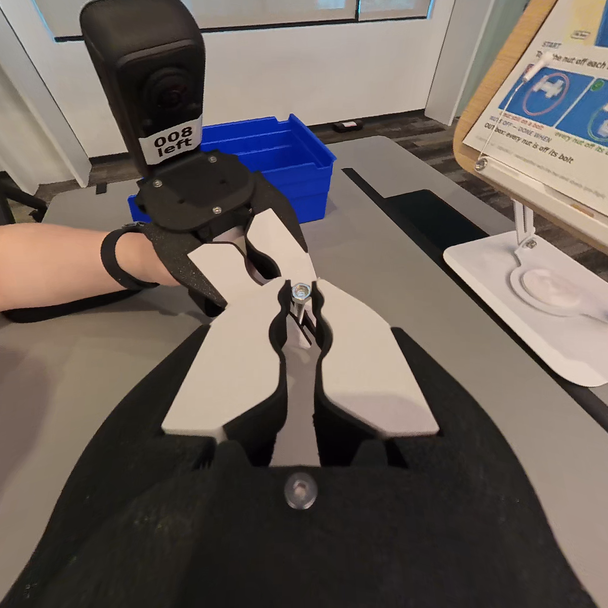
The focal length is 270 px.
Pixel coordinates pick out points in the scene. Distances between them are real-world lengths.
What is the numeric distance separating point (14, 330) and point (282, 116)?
9.333 feet

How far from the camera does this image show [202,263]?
163 mm

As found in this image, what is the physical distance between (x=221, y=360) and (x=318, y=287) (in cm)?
5.3

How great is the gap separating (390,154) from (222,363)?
2.263ft

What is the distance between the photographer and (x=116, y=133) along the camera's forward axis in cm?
219.0

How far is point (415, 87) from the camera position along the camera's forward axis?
2.778 meters

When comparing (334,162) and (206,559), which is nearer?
(206,559)

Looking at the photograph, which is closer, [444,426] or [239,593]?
[239,593]

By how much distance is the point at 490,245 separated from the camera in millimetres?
406

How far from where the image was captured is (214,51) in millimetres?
2056

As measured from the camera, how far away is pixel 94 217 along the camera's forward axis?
48.6cm

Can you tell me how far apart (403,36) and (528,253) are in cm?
315.7

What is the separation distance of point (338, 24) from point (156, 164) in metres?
3.036

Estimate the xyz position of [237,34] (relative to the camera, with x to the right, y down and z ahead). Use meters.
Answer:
(-0.507, -2.053, 2.033)

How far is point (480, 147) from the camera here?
0.953 ft

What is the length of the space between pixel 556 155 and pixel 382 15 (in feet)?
10.408

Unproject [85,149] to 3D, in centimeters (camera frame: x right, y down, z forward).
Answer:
(-179.1, -126.9, 218.6)

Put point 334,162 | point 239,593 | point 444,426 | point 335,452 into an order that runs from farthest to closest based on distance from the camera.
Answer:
point 334,162, point 335,452, point 444,426, point 239,593

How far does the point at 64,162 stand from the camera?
2040 mm

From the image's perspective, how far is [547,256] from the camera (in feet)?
1.260

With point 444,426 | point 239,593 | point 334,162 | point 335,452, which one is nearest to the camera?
point 239,593

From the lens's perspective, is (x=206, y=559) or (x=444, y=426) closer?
(x=206, y=559)

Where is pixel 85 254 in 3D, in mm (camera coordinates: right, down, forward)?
(-227, -52, 278)
